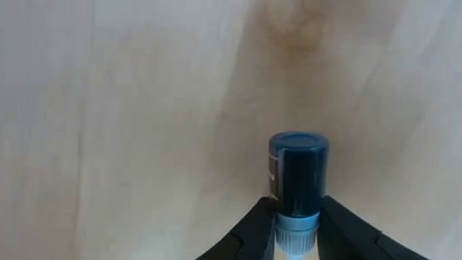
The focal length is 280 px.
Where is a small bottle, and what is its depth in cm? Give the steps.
Location: (298, 149)
Endpoints: (272, 198), (322, 198)
Size in pixels = 322 − 272 = 50 px
Physical size ≈ 1.6 cm
Distance = focal length × physical size / size in pixels = 280 × 1.6 / 50 = 9.0 cm
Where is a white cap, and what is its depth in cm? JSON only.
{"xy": [297, 229], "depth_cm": 8.9}
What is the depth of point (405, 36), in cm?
9.5
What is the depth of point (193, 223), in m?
0.121
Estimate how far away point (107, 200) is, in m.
0.117
